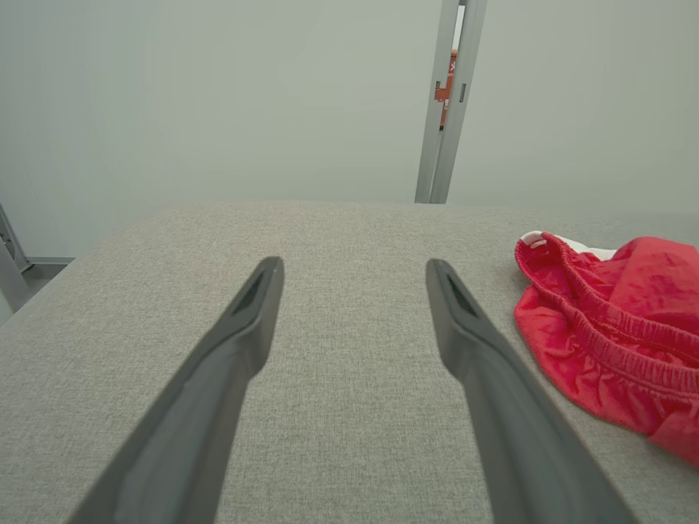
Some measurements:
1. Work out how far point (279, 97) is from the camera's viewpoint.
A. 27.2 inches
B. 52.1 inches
A
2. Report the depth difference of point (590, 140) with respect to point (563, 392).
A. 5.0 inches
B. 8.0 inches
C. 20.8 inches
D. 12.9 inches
C
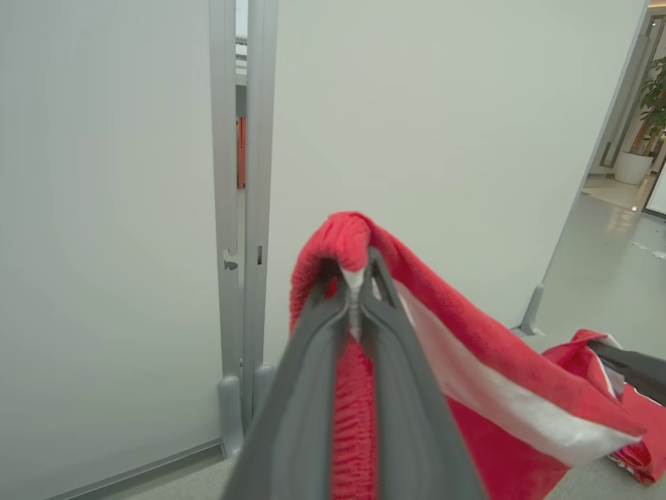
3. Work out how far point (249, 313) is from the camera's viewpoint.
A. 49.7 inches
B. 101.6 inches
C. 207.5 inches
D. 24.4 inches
D
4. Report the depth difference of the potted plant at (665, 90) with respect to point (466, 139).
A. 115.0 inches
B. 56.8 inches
A
